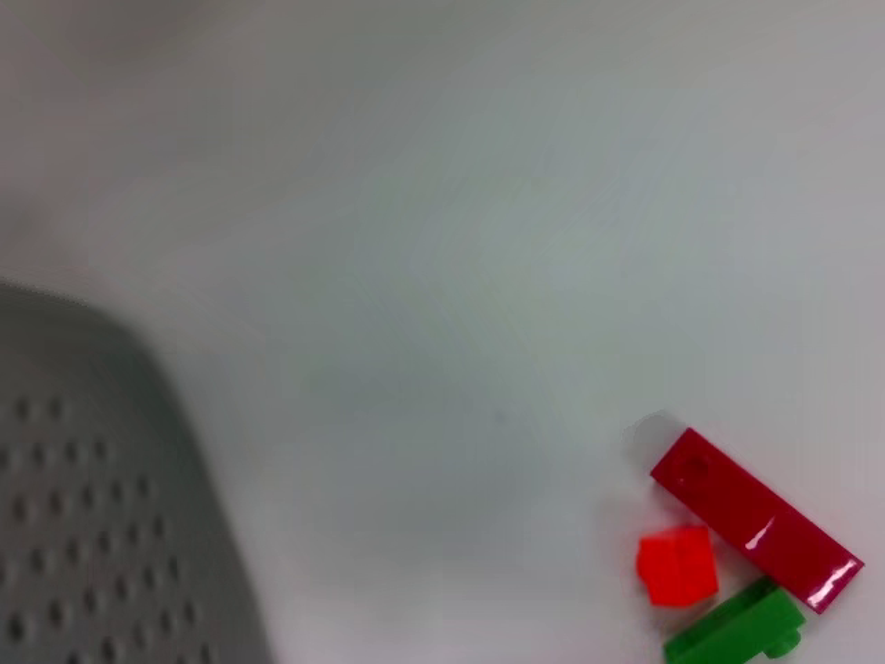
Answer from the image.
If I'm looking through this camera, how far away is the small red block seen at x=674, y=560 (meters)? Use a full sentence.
From the lens, the small red block seen at x=674, y=560 is about 0.195 m away.

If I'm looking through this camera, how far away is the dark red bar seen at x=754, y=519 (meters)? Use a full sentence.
From the lens, the dark red bar seen at x=754, y=519 is about 0.194 m away.

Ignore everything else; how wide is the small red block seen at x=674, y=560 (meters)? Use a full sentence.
The small red block seen at x=674, y=560 is roughly 0.018 m across.

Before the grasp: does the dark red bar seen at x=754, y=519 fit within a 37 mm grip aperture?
Yes.

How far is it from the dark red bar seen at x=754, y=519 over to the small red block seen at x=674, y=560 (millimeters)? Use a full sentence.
The Euclidean distance from the dark red bar seen at x=754, y=519 to the small red block seen at x=674, y=560 measures 21 mm.

